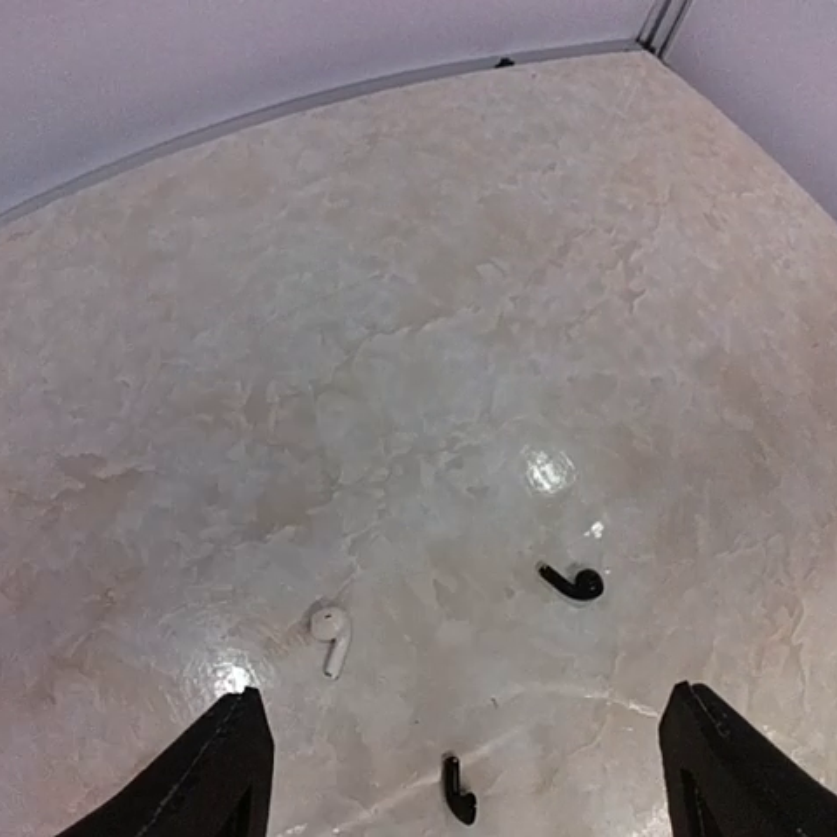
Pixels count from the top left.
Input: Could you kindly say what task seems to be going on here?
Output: The open gripper appears to be positioned to pick up or sort the earbuds, though it isn't holding anything yet.
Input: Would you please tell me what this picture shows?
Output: The picture shows one white and two black earbuds lying on a shiny, marbled surface, with two dark gripper fingers at the bottom edge and pale panels behind.
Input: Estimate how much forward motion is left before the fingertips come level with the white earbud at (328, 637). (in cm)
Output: 13.1 centimeters
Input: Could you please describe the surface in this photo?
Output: It is a glossy, marble-patterned surface in beige and grey tones, bordered by pale walls or panels.
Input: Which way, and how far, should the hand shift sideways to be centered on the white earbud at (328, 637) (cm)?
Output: Left by 5.8 centimeters
